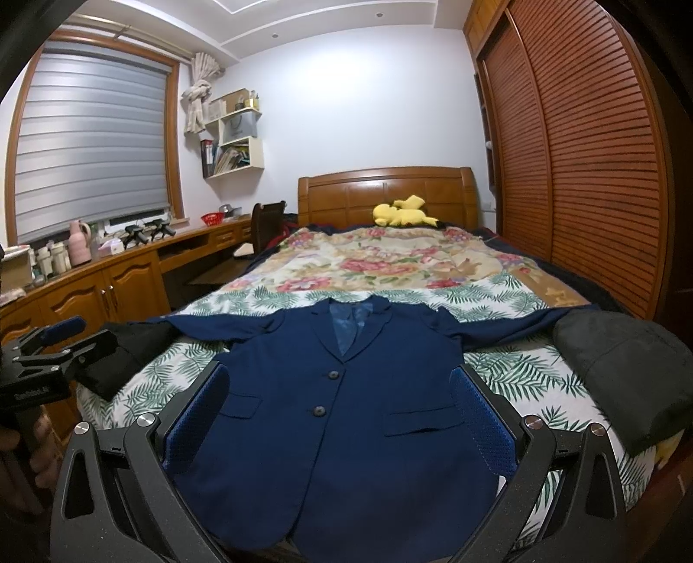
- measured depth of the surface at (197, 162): 1980 mm
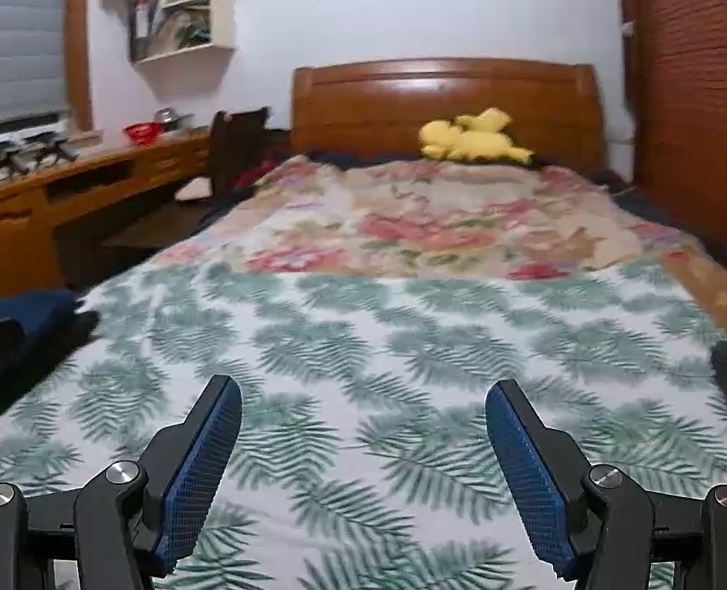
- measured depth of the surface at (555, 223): 1106 mm
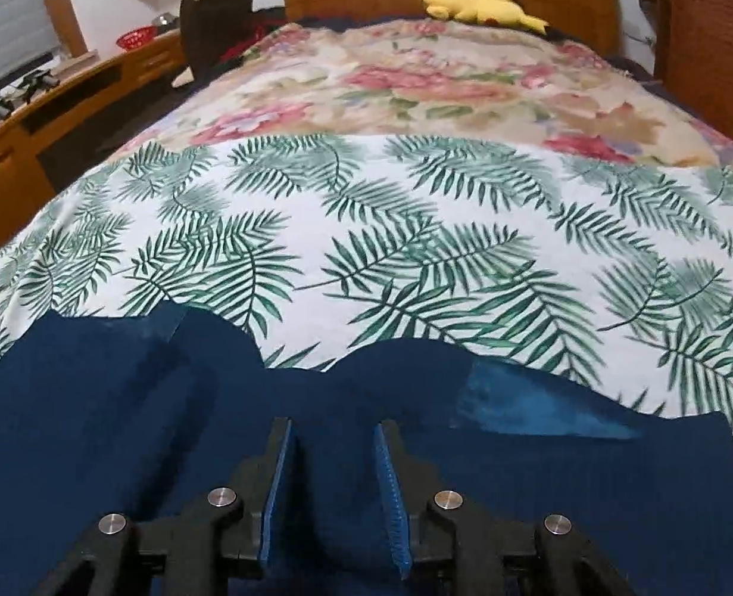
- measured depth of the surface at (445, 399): 174 mm
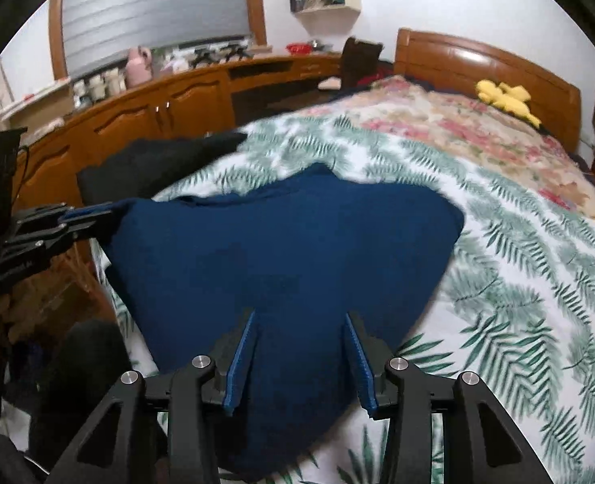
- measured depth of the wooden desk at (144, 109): 809 mm
